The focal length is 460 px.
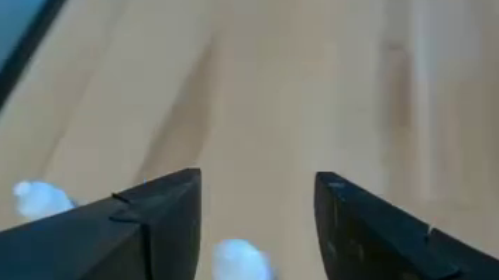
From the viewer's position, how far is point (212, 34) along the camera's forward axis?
0.260 meters

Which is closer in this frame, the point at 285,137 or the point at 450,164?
the point at 450,164

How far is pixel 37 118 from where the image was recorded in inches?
9.84

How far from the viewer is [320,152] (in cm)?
20.4

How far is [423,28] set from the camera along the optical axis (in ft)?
0.760

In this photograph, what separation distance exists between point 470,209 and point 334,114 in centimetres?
6.7

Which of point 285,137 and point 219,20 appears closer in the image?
point 285,137

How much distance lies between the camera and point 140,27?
0.909 feet

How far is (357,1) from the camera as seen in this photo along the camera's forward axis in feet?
0.824

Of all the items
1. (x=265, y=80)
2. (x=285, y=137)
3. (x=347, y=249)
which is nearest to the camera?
(x=347, y=249)

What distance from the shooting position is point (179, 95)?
23.9 centimetres

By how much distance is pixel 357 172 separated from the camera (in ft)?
0.641

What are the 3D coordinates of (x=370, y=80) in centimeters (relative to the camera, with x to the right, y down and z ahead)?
(5.7, -2.9, 22.0)

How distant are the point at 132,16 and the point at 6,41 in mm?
93

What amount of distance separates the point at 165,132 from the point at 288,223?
0.078m

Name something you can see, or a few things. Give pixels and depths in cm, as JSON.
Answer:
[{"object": "white-capped bottle", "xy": [242, 273], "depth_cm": 14.3}]

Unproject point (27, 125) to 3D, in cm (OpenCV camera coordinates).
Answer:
(-12.5, -0.8, 24.9)

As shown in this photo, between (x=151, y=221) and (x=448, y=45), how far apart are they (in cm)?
19.8
